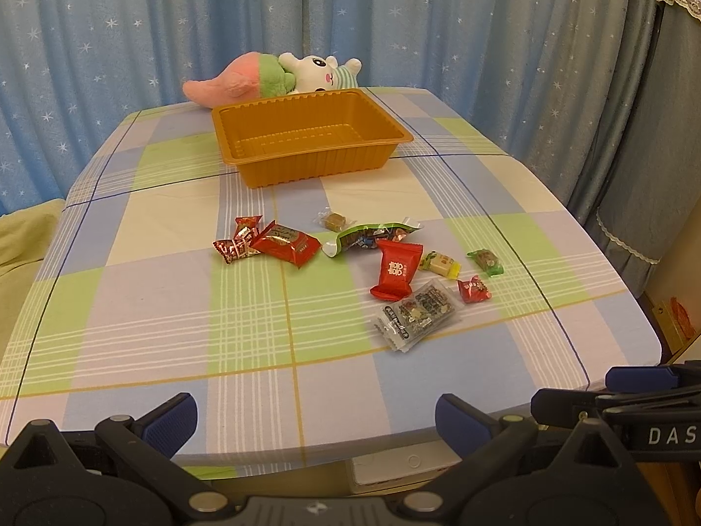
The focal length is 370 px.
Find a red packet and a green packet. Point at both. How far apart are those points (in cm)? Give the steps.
Red packet: pixel (291, 245), depth ≈ 38.6 cm
Green packet: pixel (365, 236), depth ≈ 39.7 cm
Difference across the image ≈ 8.1 cm
Depth difference = 39.7 − 38.6 = 1.1 cm
Straight-line distance = √(difference across the image² + depth difference²) = √(8.1² + 1.1²) = 8.2 cm
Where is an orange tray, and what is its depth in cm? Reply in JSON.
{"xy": [296, 136], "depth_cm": 60.2}
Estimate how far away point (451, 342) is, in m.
0.338
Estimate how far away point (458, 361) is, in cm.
32.4
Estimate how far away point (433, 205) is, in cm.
48.2
